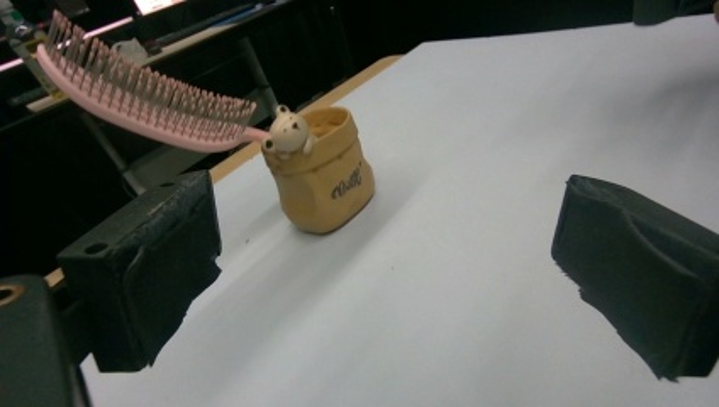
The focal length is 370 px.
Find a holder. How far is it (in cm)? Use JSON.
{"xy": [328, 173], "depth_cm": 28.0}
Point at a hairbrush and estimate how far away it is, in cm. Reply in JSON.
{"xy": [139, 94], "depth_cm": 21.5}
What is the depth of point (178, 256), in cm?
7.8
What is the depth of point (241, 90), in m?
1.843
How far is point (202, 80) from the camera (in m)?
1.709
